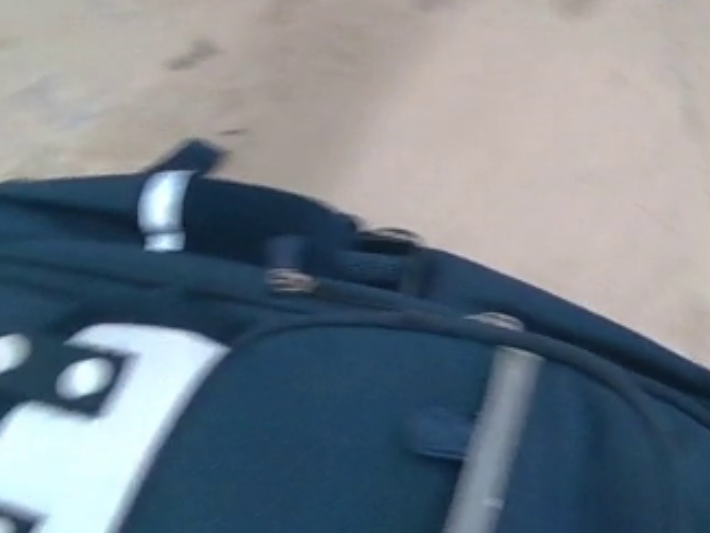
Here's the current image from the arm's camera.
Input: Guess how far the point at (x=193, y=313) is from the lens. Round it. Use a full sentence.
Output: The camera is separated from the point at (x=193, y=313) by 30 centimetres.
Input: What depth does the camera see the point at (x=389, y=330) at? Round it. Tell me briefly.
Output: The depth of the point at (x=389, y=330) is 25 centimetres.
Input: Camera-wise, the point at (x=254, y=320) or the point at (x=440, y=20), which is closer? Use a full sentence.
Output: Of the point at (x=254, y=320) and the point at (x=440, y=20), the shallower in depth is the point at (x=254, y=320).
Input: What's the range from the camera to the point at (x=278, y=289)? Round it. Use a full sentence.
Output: Seen from the camera, the point at (x=278, y=289) lies at a depth of 30 centimetres.
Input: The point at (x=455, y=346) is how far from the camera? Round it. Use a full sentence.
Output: The image puts the point at (x=455, y=346) at a depth of 24 centimetres.
